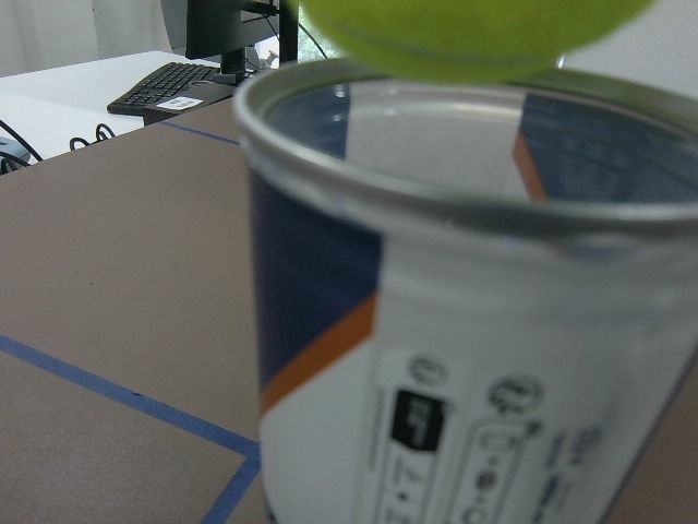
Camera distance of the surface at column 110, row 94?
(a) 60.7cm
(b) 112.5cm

b

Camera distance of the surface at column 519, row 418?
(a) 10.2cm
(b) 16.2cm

a

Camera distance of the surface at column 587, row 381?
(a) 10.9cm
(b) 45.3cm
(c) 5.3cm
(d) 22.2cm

a

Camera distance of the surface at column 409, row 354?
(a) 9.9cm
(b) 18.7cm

a

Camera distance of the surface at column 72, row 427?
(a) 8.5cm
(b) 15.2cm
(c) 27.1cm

c

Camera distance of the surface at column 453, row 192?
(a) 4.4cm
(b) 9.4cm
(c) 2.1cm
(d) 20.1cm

b

